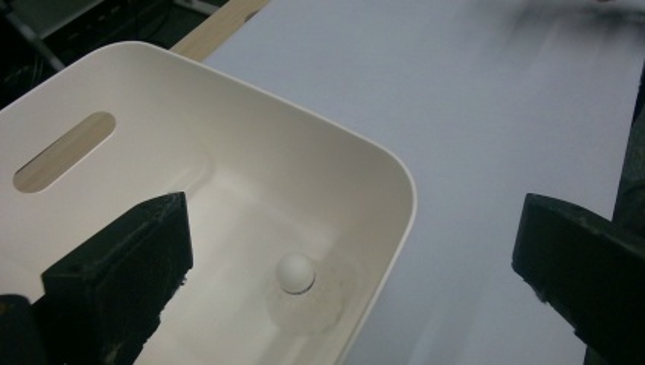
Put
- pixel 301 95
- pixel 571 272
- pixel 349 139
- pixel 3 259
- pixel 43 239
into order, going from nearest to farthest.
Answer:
pixel 571 272
pixel 349 139
pixel 3 259
pixel 43 239
pixel 301 95

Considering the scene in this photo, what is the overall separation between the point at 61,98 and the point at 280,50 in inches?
11.73

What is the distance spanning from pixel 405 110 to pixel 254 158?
198 mm

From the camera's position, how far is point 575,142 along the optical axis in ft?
1.13

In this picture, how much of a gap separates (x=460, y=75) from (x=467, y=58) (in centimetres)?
3.4

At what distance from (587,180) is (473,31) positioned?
251 mm

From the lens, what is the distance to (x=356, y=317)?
0.865ft

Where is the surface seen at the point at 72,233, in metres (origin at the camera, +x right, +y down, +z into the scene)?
(-0.216, 0.044, 0.283)

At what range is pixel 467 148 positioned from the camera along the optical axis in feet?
1.15

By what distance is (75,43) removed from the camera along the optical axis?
1.67 meters

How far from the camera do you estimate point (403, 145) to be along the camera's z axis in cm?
36.2

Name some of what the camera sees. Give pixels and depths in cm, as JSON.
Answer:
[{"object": "small white ball", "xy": [295, 271], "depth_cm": 23.1}]

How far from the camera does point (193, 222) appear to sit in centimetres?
32.8

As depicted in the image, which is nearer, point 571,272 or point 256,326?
point 571,272

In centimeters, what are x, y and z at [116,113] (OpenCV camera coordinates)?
(-17.3, -5.8, 27.4)

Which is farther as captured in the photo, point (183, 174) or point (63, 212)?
point (183, 174)

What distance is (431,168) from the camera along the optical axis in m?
0.34

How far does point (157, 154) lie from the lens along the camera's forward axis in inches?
12.74
